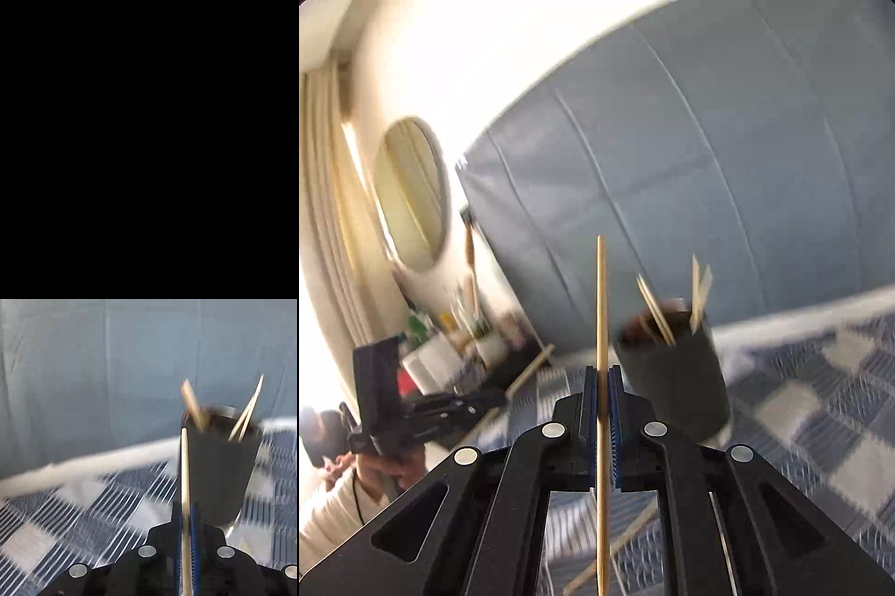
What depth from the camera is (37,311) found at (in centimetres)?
29.8

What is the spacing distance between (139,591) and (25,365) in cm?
40.4

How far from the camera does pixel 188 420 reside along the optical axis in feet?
0.90

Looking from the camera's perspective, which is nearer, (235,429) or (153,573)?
(153,573)

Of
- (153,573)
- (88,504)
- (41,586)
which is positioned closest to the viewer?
(153,573)

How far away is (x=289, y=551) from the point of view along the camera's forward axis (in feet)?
0.84

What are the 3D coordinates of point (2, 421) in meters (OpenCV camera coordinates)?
(-0.289, -0.052, 0.363)

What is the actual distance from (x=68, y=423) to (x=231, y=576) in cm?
41.7

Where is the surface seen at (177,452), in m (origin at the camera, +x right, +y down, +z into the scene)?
(0.067, 0.012, 0.512)

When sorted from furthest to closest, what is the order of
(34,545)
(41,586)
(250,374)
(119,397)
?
(250,374), (119,397), (34,545), (41,586)

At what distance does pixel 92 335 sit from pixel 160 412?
0.744 ft

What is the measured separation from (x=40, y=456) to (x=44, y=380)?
0.16m

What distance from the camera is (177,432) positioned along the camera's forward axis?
1.780ft

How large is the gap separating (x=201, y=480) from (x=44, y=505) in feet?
0.90

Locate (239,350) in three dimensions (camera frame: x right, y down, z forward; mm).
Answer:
(222, -251, 492)

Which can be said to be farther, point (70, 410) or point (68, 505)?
point (70, 410)

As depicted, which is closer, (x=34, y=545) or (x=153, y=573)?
(x=153, y=573)

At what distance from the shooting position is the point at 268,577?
0.202 feet

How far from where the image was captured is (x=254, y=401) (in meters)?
0.29

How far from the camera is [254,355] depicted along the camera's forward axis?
51.6 cm

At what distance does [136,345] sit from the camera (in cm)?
40.0

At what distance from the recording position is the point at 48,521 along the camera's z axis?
321mm

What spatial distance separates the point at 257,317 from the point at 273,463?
0.39 meters
